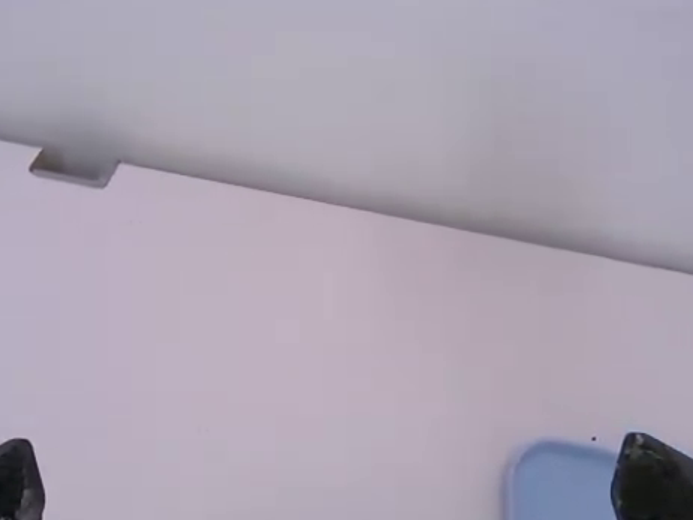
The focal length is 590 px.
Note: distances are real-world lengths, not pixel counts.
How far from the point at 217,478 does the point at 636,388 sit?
0.288m

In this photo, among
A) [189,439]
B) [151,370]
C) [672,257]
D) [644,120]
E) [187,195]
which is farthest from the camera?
[672,257]

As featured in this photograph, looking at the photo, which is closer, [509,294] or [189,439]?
[189,439]

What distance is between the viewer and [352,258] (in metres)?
0.451

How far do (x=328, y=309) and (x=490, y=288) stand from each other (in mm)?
127

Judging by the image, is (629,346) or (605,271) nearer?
(629,346)

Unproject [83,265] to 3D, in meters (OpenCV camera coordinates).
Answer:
(-0.188, 0.004, 0.411)

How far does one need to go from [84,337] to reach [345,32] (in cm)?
26.4

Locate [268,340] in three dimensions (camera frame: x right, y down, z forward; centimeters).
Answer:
(-5.3, 5.4, 39.6)

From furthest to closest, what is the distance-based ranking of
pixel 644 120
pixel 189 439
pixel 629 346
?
pixel 629 346, pixel 644 120, pixel 189 439

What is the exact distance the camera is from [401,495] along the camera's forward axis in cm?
34.4

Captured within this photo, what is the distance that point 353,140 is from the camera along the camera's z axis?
1.493 ft

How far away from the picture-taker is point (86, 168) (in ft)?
1.571

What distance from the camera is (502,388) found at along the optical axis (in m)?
0.398

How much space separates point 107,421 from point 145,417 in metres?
0.022

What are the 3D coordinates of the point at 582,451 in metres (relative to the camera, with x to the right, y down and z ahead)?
(0.146, 0.119, 0.368)

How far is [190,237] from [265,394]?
5.53 inches

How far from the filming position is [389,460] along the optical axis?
35.6 centimetres

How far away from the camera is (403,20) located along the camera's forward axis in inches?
14.79

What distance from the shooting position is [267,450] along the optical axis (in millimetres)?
349

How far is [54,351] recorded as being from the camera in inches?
14.46

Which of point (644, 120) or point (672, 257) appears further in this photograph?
point (672, 257)

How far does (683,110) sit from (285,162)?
0.948 ft
